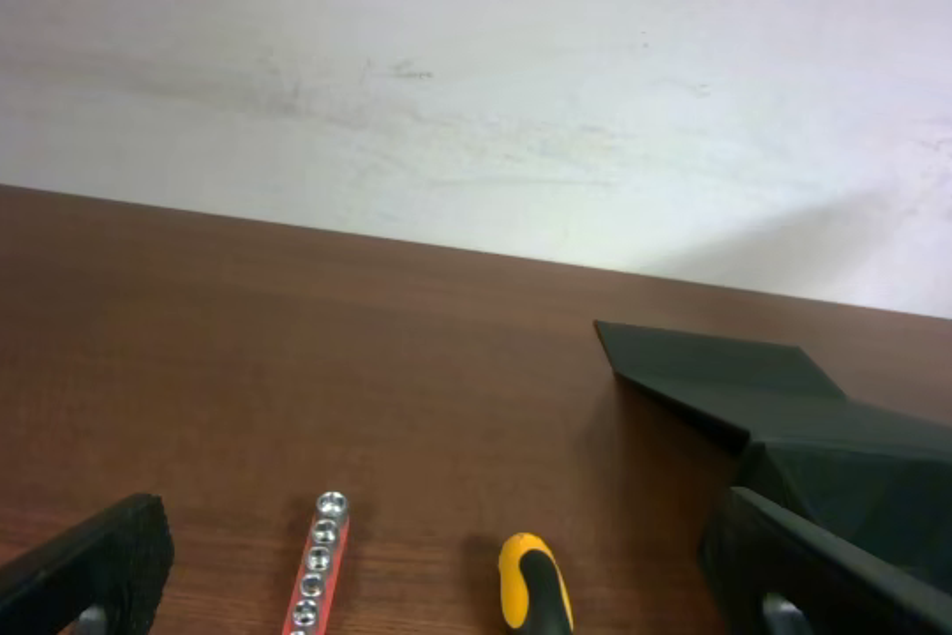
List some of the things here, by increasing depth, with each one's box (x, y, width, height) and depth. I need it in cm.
- yellow black screwdriver: [499, 533, 74, 102], 24.0 cm
- red socket set: [282, 492, 67, 143], 26.3 cm

